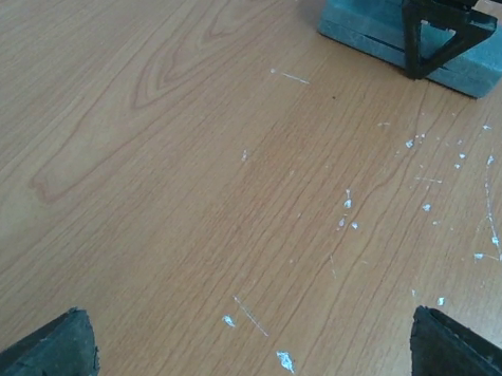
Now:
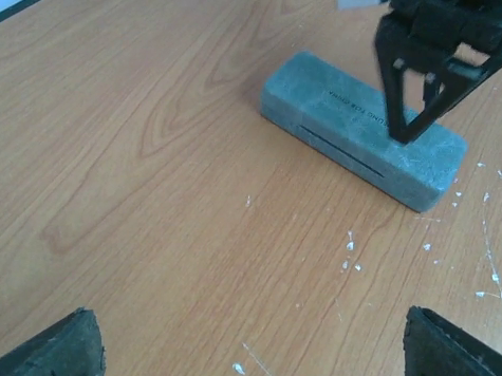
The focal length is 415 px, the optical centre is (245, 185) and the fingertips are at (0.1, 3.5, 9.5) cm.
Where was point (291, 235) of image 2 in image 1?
[287, 190]
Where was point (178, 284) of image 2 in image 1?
[169, 236]
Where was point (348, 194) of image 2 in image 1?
[347, 152]
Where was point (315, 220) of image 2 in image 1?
[312, 177]
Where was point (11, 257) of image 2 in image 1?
out of view
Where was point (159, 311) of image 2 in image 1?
[148, 262]
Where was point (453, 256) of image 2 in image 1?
[453, 217]
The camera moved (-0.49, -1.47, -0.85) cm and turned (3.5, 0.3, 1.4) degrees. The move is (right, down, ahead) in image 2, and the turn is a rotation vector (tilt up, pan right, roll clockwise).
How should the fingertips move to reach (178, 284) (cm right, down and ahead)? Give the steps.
Same point in image 1: (169, 236)
Lens distortion: small
With the camera's turn undone = (169, 236) rotated by (-3.5, -0.3, -1.4) degrees = (168, 264)
Parallax in y = 264 - 284 = -20 px
Pixels from centre = 264 - 185 = 79 px
Depth = (focal length · move down - pixels from centre · move ahead) / parallax = (415 · (-1.47) - 79 · (-0.85)) / (-20) = (-610.05 - (-67.15)) / (-20) = -542.9 / (-20) = 27.1 cm
Right of the camera = (x - centre x) · depth / focal length = (178 - 245) · 27.1 / 415 = -4.4 cm
Down from the camera = (y - centre y) · depth / focal length = (284 - 185) · 27.1 / 415 = 6.5 cm
From the fingertips = (right, down, depth) - fingertips = (-4.4, 6.5, 27.1) - (0.1, 3.5, 9.5) = (-4.5, 3.0, 17.6) cm
Between the fingers? no
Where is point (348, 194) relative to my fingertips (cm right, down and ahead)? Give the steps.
Same point in image 1: (347, 152)
Lens distortion: small
With the camera's turn undone = (347, 152) rotated by (-3.5, -0.3, -1.4) degrees = (344, 175)
Parallax in y = 175 - 194 = -19 px
Pixels from centre = 175 - 185 = -10 px
Depth = (focal length · move down - pixels from centre · move ahead) / parallax = (415 · (-1.47) - (-10) · (-0.85)) / (-19) = (-610.05 - 8.5) / (-19) = -618.55 / (-19) = 32.6 cm
Right of the camera = (x - centre x) · depth / focal length = (348 - 245) · 32.6 / 415 = 8.1 cm
Down from the camera = (y - centre y) · depth / focal length = (194 - 185) · 32.6 / 415 = 0.7 cm
From the fingertips = (right, down, depth) - fingertips = (8.1, 0.7, 32.6) - (0.1, 3.5, 9.5) = (8.0, -2.8, 23.1) cm
Between the fingers? no
